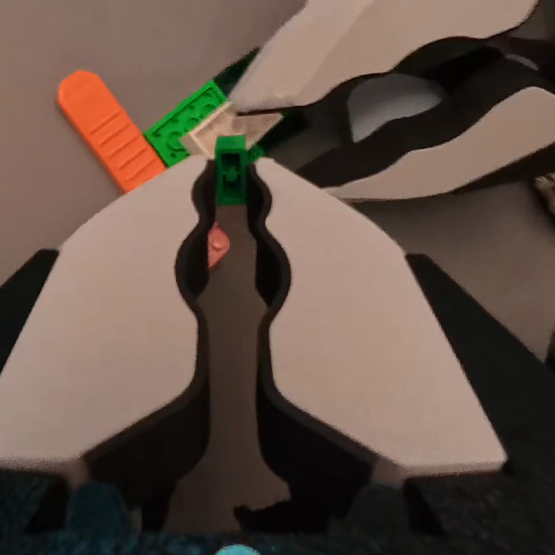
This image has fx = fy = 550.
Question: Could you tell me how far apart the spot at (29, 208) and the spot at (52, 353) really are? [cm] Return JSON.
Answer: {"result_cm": 9.0}

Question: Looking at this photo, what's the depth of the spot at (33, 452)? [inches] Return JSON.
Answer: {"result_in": 2.6}

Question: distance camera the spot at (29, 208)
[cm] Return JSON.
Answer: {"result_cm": 15.0}

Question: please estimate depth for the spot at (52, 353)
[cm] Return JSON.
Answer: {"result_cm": 7.6}

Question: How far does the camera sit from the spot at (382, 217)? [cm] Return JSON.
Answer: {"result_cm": 23.3}

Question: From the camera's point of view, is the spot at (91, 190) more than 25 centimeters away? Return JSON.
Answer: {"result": false}

